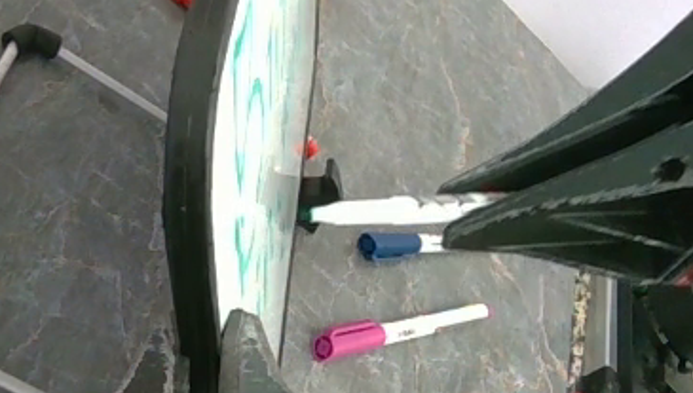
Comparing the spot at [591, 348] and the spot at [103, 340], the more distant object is the spot at [591, 348].
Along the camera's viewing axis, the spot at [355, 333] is 372 mm out.
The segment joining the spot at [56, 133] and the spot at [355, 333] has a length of 157 mm.
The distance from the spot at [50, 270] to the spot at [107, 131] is 78 mm.
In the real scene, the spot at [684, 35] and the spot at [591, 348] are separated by 309 mm, point to point.
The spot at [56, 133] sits 319 mm from the camera.
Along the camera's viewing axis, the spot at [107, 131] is 339 mm out.
